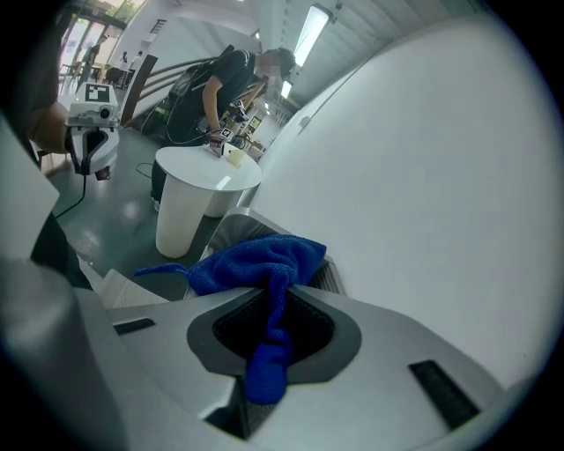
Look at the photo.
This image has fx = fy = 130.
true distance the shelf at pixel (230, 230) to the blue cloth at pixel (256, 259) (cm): 3.5
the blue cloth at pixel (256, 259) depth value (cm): 10.7
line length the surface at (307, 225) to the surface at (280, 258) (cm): 15.6
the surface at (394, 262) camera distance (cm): 10.0
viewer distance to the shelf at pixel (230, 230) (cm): 11.5
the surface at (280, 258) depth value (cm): 10.9
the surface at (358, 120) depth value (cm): 28.0
